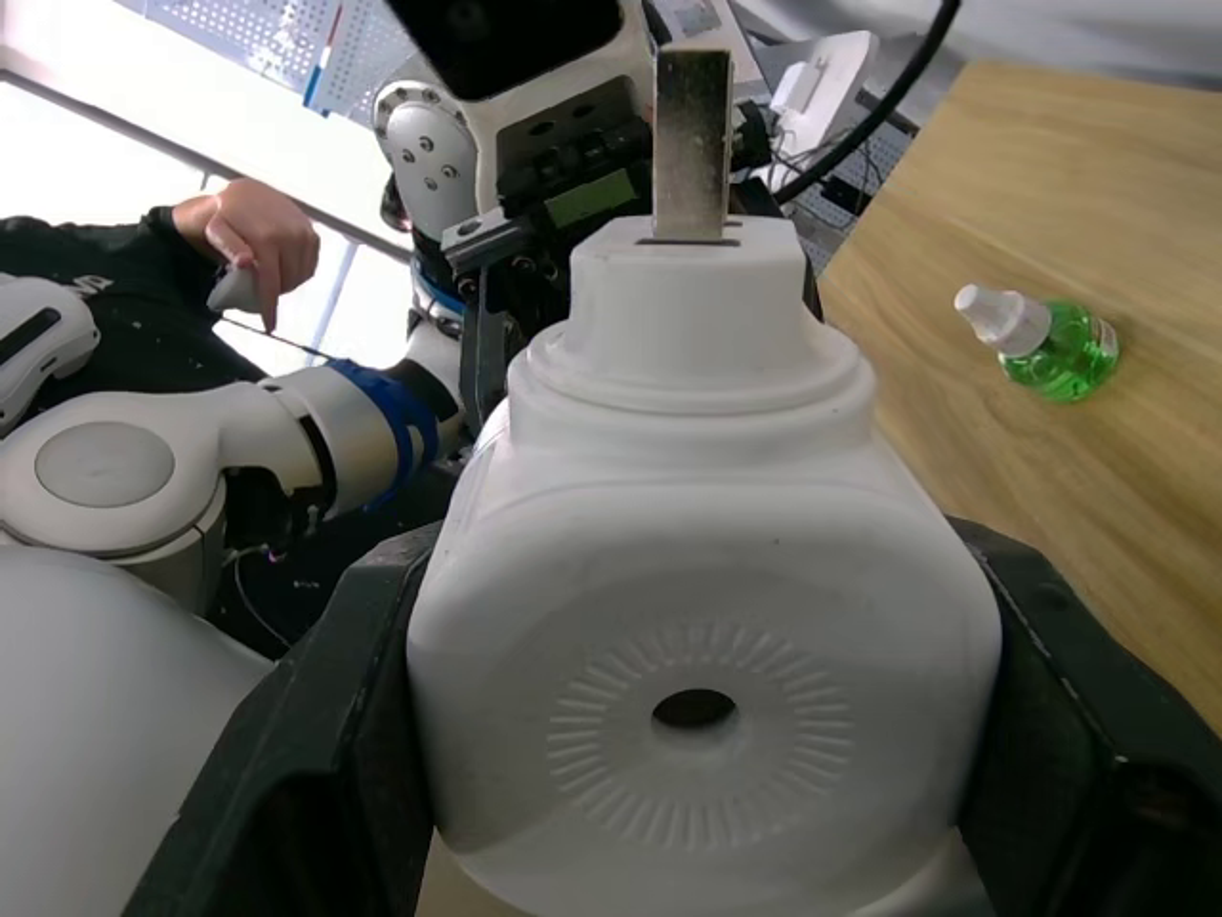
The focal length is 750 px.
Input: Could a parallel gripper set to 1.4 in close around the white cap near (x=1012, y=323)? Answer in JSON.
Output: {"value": true}
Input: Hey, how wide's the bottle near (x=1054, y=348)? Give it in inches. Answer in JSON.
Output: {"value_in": 1.5}
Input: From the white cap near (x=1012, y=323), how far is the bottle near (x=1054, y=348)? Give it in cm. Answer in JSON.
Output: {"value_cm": 2.8}
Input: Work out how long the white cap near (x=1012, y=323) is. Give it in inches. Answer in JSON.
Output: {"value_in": 1.8}
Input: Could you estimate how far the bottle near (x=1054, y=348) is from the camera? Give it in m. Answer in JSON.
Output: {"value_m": 0.334}
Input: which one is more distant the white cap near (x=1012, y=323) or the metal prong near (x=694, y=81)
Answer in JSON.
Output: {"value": "white cap"}
